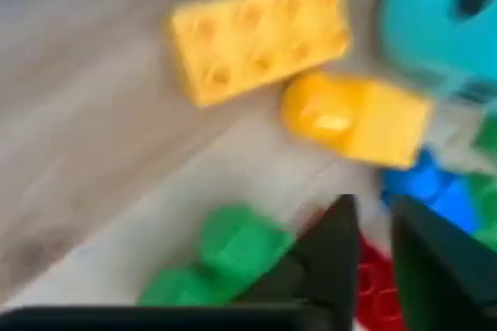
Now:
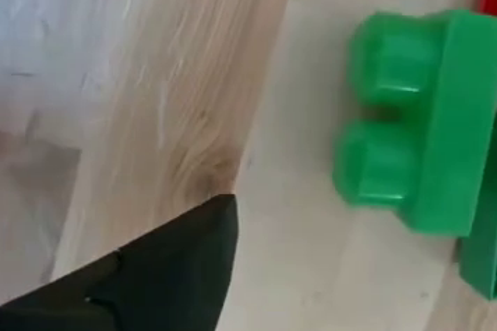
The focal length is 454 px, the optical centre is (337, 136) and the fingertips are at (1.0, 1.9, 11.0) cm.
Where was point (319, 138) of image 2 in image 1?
[146, 263]
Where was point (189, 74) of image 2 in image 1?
[86, 166]
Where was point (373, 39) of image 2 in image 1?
[234, 224]
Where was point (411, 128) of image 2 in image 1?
[216, 292]
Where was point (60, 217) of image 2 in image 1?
out of view
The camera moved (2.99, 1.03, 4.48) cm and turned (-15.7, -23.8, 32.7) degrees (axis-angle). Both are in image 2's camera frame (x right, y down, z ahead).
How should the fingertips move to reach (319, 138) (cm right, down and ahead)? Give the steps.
Same point in image 1: (146, 263)
Lens distortion: small
Corrected for the turn = (146, 263) rotated by (15.7, 23.8, -32.7) degrees = (395, 160)
Disparity in x = 395 - 319 = 76 px
Pixels from centre = 395 - 337 = 58 px
Depth = (focal length * move right - pixels from centre * move ahead) / disparity = (454 * 2.99 - 58 * 4.48) / 76 = (1357.46 - 259.84) / 76 = 1097.62 / 76 = 14.4 cm
Right of the camera = (x - centre x) * depth / focal length = (319 - 337) * 14.4 / 454 = -0.6 cm
Down from the camera = (y - centre y) * depth / focal length = (138 - 136) * 14.4 / 454 = 0.1 cm
Offset = (right, down, depth) - fingertips = (-0.6, 0.1, 14.4) - (1.0, 1.9, 11.0) = (-1.6, -1.8, 3.4) cm
Would the fingertips close on that exact spot? no
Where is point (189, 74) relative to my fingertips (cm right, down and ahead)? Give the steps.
Same point in image 1: (86, 166)
Lens distortion: small
Corrected for the turn = (86, 166) rotated by (15.7, 23.8, -32.7) degrees = (305, 115)
Disparity in x = 305 - 189 = 116 px
Pixels from centre = 305 - 337 = -32 px
Depth = (focal length * move right - pixels from centre * move ahead) / disparity = (454 * 2.99 - (-32) * 4.48) / 116 = (1357.46 - (-143.36)) / 116 = 1500.82 / 116 = 12.9 cm
Right of the camera = (x - centre x) * depth / focal length = (189 - 337) * 12.9 / 454 = -4.2 cm
Down from the camera = (y - centre y) * depth / focal length = (74 - 136) * 12.9 / 454 = -1.8 cm
Offset = (right, down, depth) - fingertips = (-4.2, -1.8, 12.9) - (1.0, 1.9, 11.0) = (-5.2, -3.7, 1.9) cm
Would the fingertips close on that exact spot? no
